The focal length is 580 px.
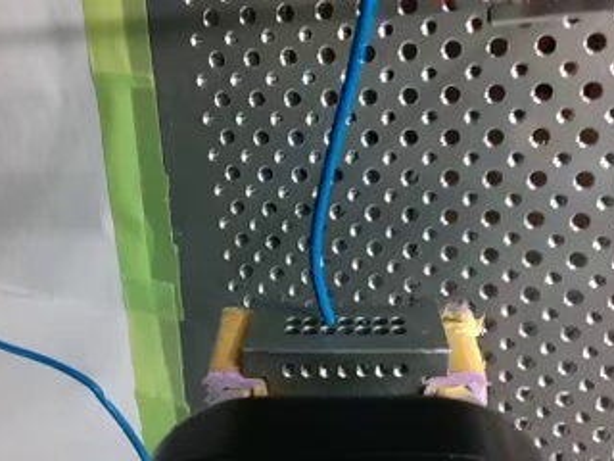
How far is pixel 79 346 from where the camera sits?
42.2 centimetres

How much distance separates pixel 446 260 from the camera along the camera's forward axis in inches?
11.69

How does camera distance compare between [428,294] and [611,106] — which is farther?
[428,294]

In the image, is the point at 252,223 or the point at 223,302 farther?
the point at 223,302

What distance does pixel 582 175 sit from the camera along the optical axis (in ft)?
0.858

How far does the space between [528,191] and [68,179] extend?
274 millimetres

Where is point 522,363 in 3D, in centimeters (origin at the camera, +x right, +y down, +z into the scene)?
(11.6, 7.2, 30.5)

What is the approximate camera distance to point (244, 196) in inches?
12.88

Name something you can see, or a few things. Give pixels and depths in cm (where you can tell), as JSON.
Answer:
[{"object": "dark rectangular connector block", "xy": [340, 358], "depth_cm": 11.5}, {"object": "thin blue cable", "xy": [327, 183]}]

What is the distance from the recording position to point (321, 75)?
0.288 meters

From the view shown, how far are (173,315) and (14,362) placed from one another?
16.7cm

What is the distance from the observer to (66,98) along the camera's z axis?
1.152 ft

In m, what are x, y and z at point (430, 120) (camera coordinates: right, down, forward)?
(0.060, -0.053, 0.278)

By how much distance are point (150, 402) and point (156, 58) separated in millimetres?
235

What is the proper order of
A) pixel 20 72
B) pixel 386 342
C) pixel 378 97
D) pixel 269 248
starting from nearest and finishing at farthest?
1. pixel 386 342
2. pixel 378 97
3. pixel 269 248
4. pixel 20 72

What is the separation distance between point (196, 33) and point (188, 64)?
0.054 feet

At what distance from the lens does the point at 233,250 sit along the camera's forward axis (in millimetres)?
342

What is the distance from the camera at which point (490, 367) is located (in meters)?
0.309
